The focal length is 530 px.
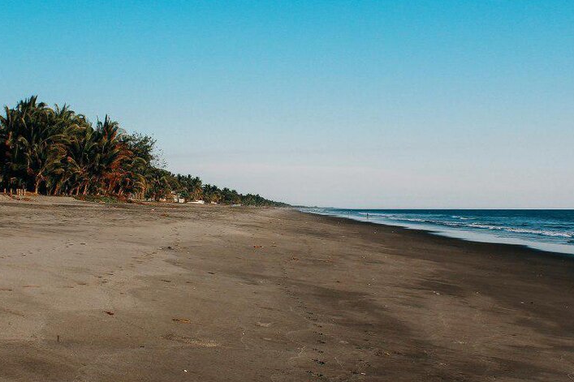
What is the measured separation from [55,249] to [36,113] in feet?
158

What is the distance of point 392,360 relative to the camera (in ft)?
17.6

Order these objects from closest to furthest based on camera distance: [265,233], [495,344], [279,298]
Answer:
[495,344] → [279,298] → [265,233]

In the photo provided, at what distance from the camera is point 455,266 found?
16.7 meters

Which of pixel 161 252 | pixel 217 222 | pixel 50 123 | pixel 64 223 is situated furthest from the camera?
pixel 50 123

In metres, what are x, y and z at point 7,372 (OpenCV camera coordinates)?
(-1.96, 1.28, 3.46)

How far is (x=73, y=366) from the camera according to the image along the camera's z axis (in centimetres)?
383

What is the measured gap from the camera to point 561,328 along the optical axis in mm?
8274

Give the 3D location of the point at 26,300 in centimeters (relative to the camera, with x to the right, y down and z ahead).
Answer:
(-285, 121, 544)

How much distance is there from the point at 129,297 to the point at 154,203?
66106 mm

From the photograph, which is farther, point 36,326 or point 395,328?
point 395,328

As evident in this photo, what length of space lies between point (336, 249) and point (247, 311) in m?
12.5

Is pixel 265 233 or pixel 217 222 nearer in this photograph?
pixel 265 233

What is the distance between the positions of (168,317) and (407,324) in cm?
322

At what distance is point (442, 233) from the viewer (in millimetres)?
38736

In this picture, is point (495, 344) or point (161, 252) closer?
point (495, 344)

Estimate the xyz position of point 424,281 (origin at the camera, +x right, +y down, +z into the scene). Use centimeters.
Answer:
(295, 201, 1218)

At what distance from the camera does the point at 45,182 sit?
52.1 metres

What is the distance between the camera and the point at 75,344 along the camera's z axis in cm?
434

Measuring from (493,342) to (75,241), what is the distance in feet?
29.3

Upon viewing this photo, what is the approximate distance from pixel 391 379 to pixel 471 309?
4.82 meters

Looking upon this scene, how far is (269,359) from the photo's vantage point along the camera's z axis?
190 inches

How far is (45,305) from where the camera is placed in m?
5.40
